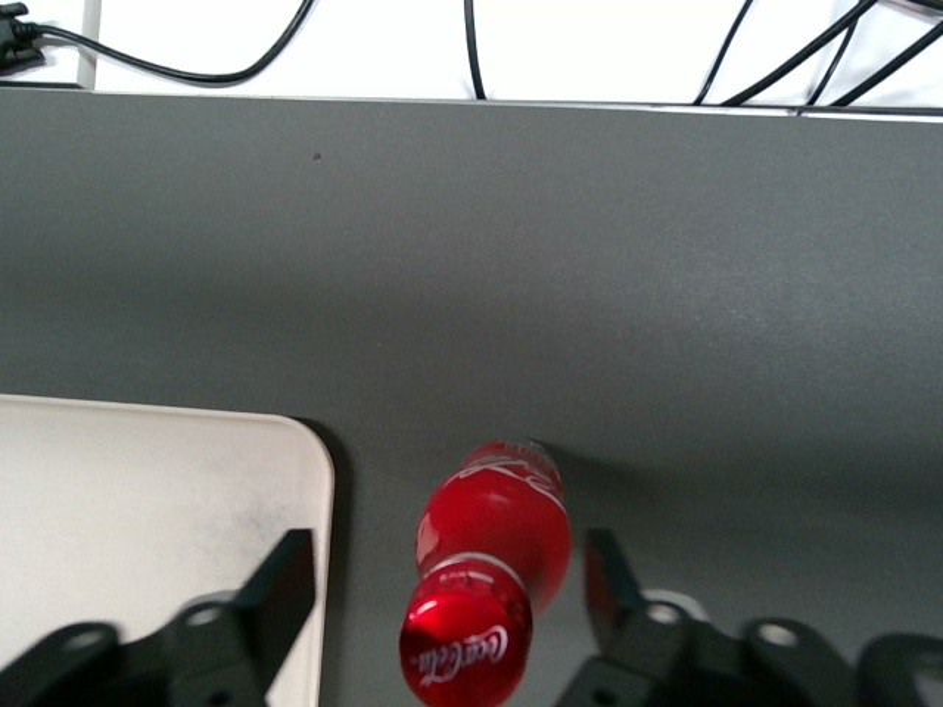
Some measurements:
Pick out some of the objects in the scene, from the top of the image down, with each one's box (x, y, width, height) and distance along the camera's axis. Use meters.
- white plastic tray: [0, 395, 333, 312]; 0.312 m
- red Coca-Cola bottle: [399, 440, 171, 267]; 0.149 m

